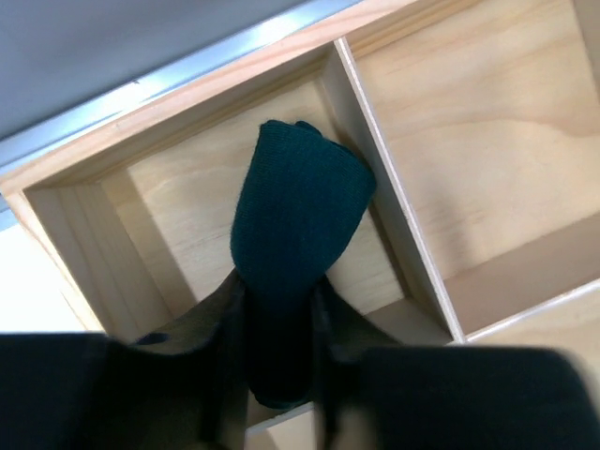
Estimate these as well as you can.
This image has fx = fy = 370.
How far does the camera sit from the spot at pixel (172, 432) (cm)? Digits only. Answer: 5.8
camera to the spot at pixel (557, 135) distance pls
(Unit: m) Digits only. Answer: 0.157
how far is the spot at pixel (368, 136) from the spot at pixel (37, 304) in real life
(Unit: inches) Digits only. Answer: 6.6
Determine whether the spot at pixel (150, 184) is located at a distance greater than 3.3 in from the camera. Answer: yes
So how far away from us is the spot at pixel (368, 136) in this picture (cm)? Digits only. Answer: 11.8
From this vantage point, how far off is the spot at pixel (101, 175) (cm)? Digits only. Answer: 14.5
